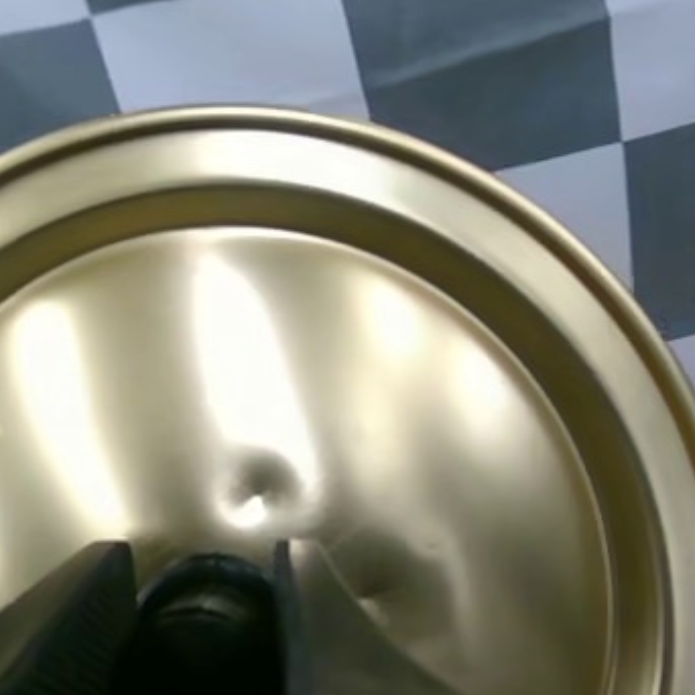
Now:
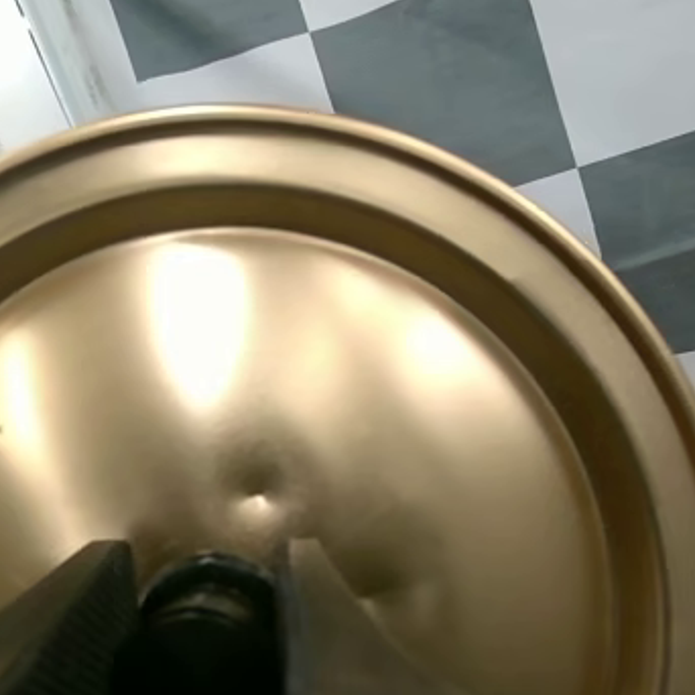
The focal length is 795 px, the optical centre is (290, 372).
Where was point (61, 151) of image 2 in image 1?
moved
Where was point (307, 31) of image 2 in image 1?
out of view
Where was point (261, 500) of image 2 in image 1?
moved
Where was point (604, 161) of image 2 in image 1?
out of view
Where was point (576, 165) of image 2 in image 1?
out of view
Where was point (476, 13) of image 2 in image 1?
out of view
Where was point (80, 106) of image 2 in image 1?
out of view
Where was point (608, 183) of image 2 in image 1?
out of view
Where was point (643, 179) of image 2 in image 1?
out of view
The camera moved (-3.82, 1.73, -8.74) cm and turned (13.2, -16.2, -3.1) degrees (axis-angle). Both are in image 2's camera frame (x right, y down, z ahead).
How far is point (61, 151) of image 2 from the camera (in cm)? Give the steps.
Match in image 1: it moved, so can't triangulate
Depth by eye ≈ 15.1 cm
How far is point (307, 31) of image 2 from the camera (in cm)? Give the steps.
Match in image 1: out of view, so can't triangulate
Depth by eye ≈ 61.3 cm
